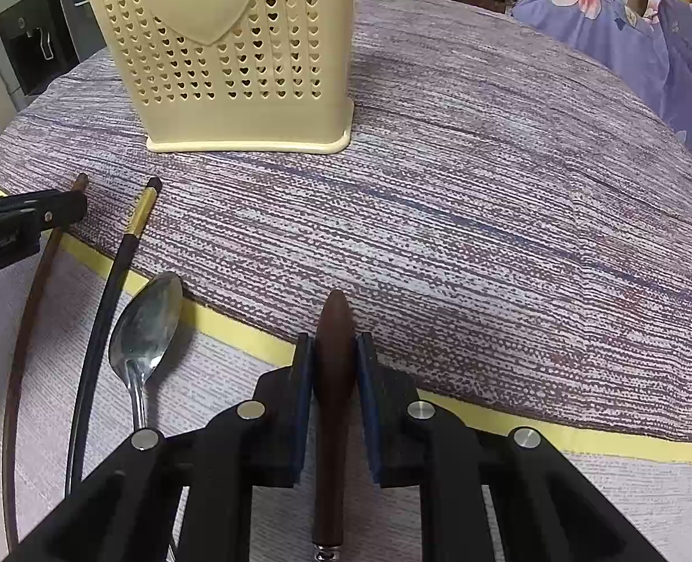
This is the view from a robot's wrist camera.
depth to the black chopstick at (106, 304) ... 5.2 inches
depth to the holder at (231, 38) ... 4.9 inches
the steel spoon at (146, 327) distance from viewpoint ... 4.7 inches
